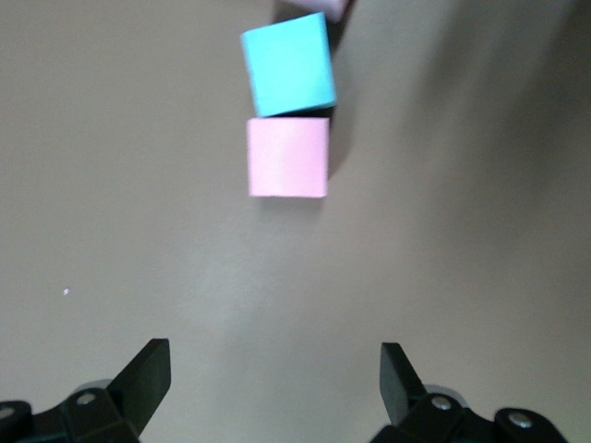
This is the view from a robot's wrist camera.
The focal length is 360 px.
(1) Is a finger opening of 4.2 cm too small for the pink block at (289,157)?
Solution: yes
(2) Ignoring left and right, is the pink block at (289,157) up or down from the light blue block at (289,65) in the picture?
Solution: down
